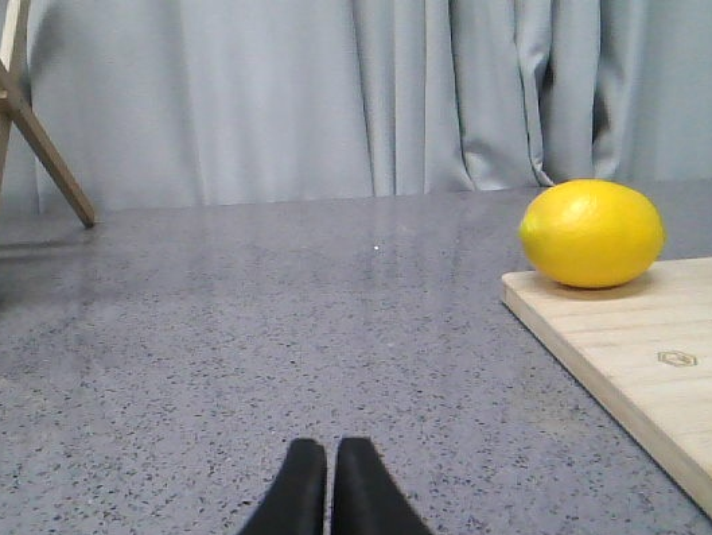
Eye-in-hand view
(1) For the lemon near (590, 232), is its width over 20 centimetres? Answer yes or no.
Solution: No
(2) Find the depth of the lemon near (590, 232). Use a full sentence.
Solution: The range from the camera to the lemon near (590, 232) is 37.1 centimetres.
